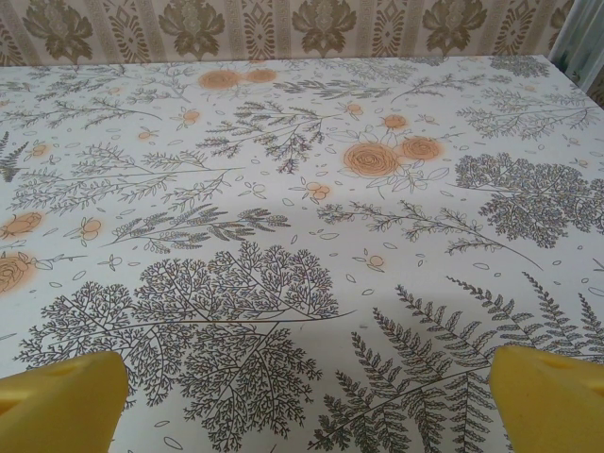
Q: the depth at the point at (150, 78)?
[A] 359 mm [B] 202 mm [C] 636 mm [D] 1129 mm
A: A
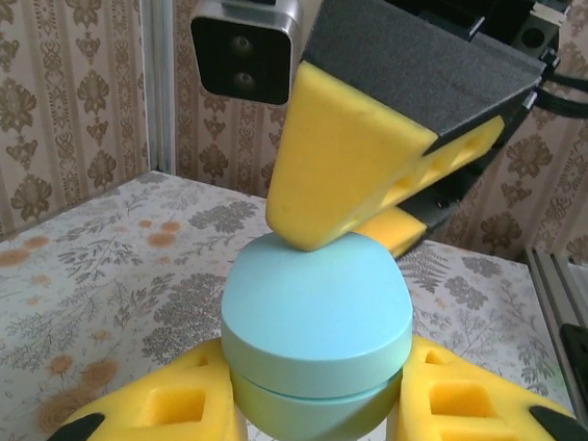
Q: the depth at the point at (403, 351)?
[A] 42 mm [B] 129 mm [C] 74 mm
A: C
